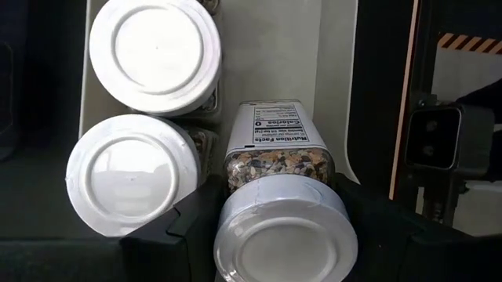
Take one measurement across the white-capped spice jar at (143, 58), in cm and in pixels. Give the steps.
Physical size ≈ 4.3 cm
Edge pixels: (91, 58), (220, 58)
Size in pixels = 220 − 91 = 129 px
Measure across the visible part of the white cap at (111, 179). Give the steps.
Physical size ≈ 4.5 cm
Edge pixels: (72, 204), (183, 135)
Size in pixels = √((183 − 72)² + (204 − 135)²) = 131 px
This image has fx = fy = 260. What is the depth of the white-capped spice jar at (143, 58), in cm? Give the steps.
Distance = focal length × physical size ÷ size in pixels = 260 × 4.3 ÷ 129 = 8.7 cm
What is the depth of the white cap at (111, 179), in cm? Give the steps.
Distance = focal length × physical size ÷ size in pixels = 260 × 4.5 ÷ 131 = 8.9 cm
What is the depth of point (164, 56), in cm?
8.4
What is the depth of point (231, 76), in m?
0.196
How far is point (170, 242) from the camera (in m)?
0.053
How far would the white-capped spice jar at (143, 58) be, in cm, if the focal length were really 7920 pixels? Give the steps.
Distance = focal length × physical size ÷ size in pixels = 7920 × 4.3 ÷ 129 = 264.0 cm
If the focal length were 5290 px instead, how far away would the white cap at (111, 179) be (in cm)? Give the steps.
Distance = focal length × physical size ÷ size in pixels = 5290 × 4.5 ÷ 131 = 181.7 cm
